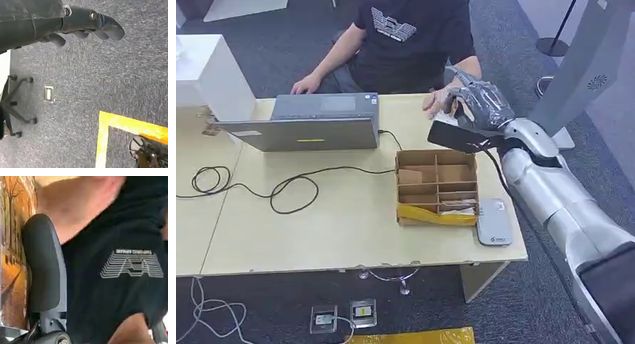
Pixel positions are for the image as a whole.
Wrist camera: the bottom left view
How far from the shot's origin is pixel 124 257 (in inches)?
29.13

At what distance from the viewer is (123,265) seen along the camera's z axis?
733 mm

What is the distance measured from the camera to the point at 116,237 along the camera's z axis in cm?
75.7

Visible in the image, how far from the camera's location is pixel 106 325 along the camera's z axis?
0.702 m

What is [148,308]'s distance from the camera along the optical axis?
28.35 inches

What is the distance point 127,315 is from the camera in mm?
703
